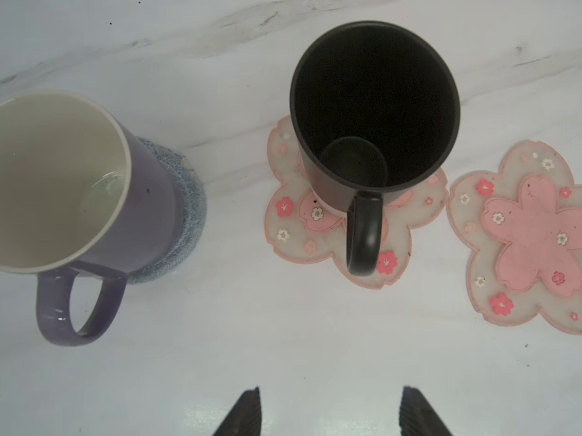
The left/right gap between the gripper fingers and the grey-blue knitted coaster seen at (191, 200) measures 109 millimeters to the left.
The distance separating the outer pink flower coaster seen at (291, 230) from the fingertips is 163 millimeters.
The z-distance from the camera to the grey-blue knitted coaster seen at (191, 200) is 241 millimeters.
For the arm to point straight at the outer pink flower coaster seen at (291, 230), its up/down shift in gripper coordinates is 23 millimeters down.
